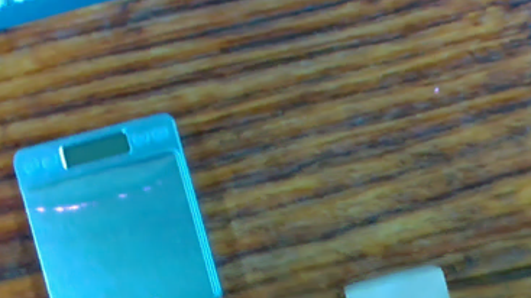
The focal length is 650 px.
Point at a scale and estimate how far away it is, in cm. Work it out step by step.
Position in the image: (129, 268)
Opposite edges: (37, 250), (197, 205)
Size in pixels = √((197 - 37)² + (250 - 205)²) = 166 px
Real size ≈ 10.5 cm
Distance from the camera = focal length × real size / size in pixels = 650 × 10.5 / 166 = 41.1 cm
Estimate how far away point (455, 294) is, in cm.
44.1
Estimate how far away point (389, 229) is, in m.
0.440
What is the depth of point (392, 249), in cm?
44.0
